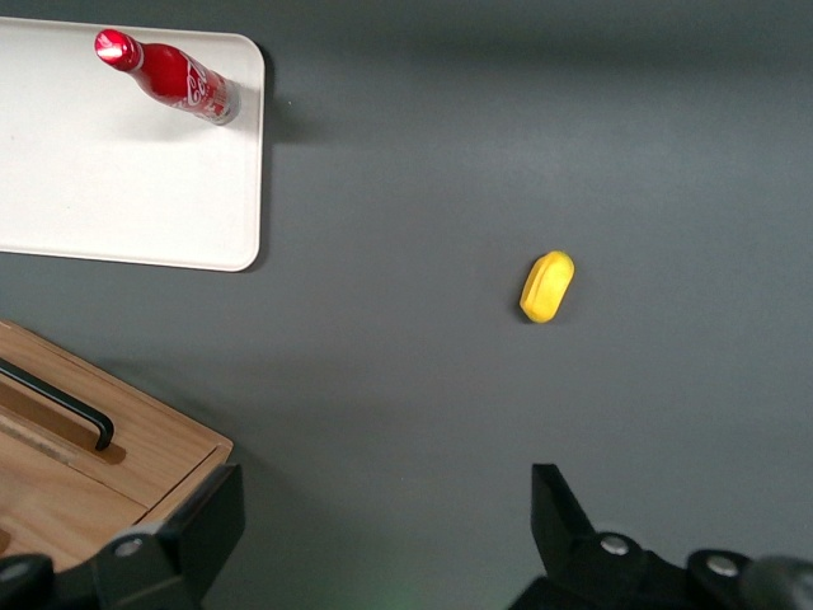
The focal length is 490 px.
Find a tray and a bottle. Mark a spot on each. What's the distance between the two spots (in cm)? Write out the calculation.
Tray: pixel (114, 174), depth: about 57.9 cm
Bottle: pixel (170, 76), depth: about 43.7 cm
Difference across the image: about 14.6 cm
Depth difference = 57.9 - 43.7 = 14.2 cm
Distance = sqrt(difference across the image^2 + depth difference^2) = sqrt(14.6^2 + 14.2^2) = 20.4 cm
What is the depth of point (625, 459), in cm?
61.1
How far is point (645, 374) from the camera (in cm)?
59.1
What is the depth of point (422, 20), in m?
0.54
